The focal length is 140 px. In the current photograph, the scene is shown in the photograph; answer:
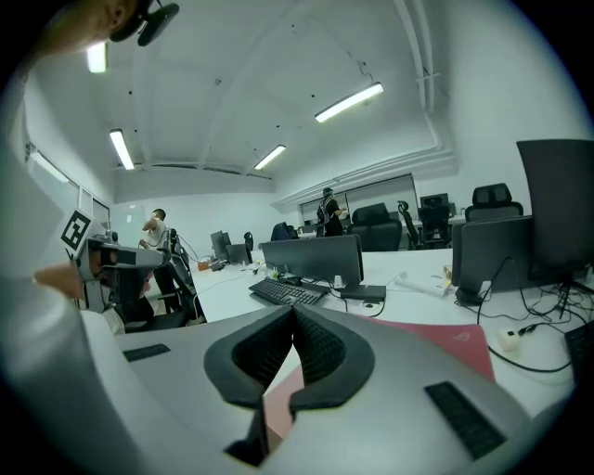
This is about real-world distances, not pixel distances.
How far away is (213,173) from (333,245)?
4645mm

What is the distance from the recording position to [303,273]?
848 millimetres

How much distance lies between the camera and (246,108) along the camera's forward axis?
80.27 inches

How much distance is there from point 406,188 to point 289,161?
11.960 feet

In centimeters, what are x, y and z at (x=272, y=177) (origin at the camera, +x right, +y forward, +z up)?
(-93.2, 536.4, 231.5)

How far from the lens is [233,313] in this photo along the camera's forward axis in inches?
22.79

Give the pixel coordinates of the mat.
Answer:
(446,341)

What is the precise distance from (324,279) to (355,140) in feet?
11.83

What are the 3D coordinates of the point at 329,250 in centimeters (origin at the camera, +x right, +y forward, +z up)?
(16.7, 68.8, -7.9)

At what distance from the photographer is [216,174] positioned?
389.7 cm

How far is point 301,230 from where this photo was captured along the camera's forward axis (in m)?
4.82

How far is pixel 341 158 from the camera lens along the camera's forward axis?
3301mm

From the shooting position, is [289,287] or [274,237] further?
[274,237]

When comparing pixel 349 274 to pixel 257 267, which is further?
pixel 257 267

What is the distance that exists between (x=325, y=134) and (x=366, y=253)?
3447mm

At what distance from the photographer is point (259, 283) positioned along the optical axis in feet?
2.64

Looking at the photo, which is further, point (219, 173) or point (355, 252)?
point (219, 173)

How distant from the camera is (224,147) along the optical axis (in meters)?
3.09
